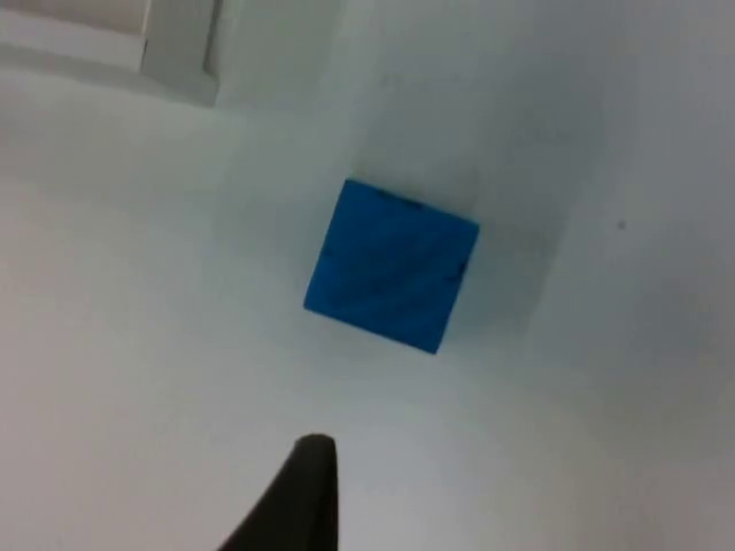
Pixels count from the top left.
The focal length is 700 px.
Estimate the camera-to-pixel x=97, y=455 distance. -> 29.1 centimetres.
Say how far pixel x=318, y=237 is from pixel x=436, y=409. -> 8.6 centimetres.
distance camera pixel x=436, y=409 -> 28.4 centimetres.
